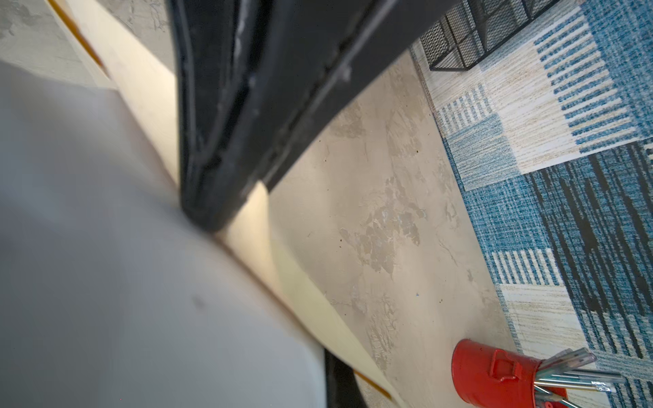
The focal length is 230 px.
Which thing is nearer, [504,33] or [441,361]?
[441,361]

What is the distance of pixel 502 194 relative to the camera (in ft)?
1.623

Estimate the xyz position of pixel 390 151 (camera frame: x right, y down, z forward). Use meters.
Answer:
(0.134, -0.092, 0.451)

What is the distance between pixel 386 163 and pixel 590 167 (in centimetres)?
33.4

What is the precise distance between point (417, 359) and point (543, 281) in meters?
0.323

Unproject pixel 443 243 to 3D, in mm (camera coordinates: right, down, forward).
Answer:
(245, 78, 463)

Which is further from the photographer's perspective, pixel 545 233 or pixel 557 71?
pixel 545 233

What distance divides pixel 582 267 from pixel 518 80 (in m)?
0.344

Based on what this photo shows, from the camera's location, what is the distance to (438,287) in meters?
0.429

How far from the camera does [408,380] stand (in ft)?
1.165

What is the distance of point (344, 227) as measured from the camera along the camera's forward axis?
14.24 inches

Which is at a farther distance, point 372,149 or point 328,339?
point 372,149

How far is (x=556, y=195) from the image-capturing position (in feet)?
1.396

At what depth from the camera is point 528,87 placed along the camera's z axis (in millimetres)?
430

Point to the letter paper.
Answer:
(105,247)

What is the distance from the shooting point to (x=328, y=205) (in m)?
0.358

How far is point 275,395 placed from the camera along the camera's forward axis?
6.3cm

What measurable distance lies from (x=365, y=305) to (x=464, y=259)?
0.271m
